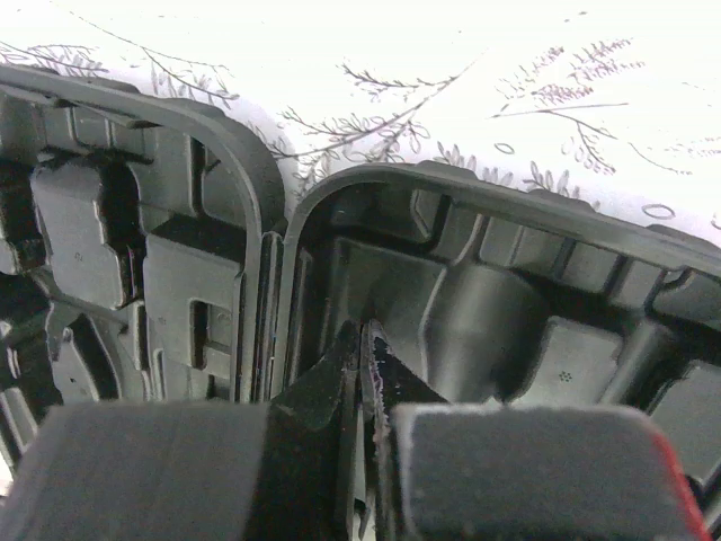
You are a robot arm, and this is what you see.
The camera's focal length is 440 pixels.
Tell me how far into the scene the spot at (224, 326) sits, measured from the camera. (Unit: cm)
16 cm

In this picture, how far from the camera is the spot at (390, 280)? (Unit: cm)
14 cm

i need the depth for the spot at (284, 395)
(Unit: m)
0.08 m

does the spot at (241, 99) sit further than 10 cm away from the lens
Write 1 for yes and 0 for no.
1

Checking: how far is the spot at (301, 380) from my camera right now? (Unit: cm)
9 cm

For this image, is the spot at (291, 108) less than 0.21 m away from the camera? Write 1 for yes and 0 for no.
1

